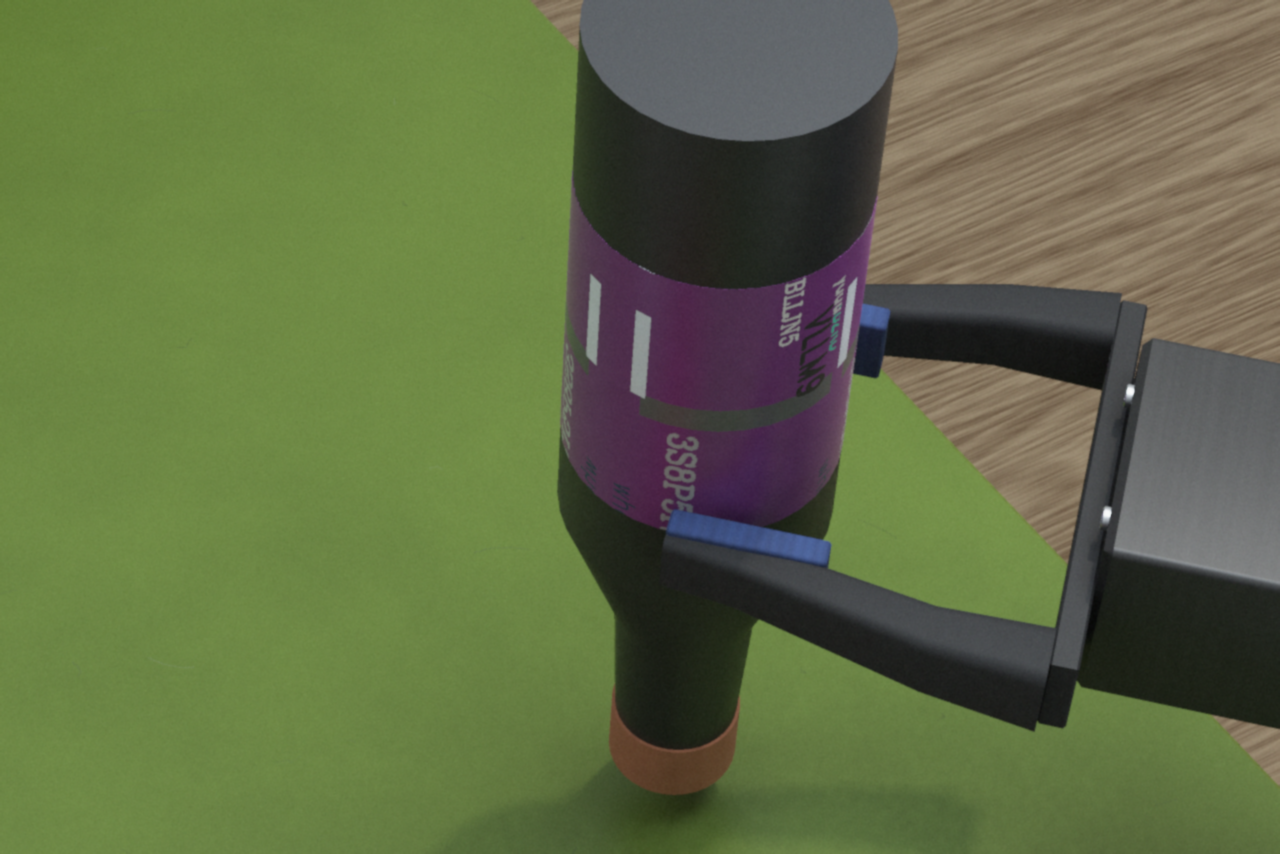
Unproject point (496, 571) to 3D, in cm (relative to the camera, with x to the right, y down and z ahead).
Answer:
(-3.6, 3.7, 91.4)

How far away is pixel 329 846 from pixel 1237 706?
0.745 feet

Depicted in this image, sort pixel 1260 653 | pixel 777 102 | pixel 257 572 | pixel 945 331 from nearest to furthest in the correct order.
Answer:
1. pixel 777 102
2. pixel 1260 653
3. pixel 945 331
4. pixel 257 572

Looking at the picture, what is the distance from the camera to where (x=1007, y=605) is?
2.963 ft

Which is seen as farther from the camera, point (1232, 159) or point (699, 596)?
point (1232, 159)

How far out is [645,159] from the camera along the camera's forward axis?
668 mm

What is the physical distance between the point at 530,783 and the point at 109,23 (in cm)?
32.7

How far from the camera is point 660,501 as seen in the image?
0.74 meters

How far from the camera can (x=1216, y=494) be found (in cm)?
72.8

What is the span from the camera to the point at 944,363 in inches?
75.77

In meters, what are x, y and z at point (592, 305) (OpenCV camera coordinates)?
(-0.009, -0.024, 0.711)

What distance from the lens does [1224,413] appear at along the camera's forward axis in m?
0.74

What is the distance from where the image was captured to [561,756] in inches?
34.21

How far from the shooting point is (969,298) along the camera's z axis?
30.72 inches

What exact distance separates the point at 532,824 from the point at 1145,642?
0.18 metres

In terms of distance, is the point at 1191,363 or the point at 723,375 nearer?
the point at 723,375

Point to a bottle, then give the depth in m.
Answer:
(710, 320), 0.694 m

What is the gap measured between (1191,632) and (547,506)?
24.3 cm
